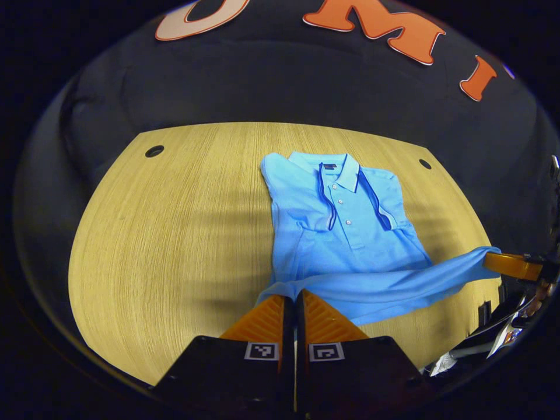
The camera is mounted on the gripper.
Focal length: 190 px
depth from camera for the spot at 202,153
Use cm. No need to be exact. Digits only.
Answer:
41
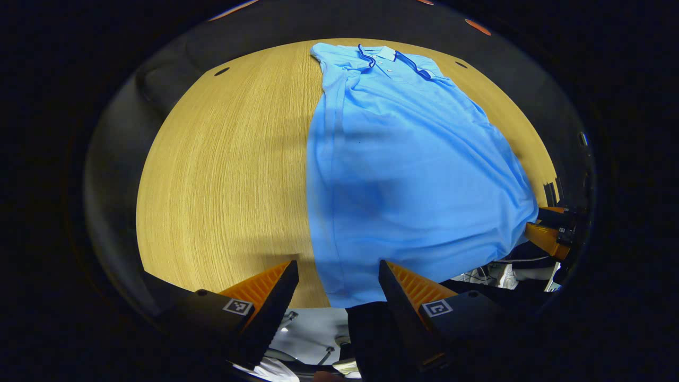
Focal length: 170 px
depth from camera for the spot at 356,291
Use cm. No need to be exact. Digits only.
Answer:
14
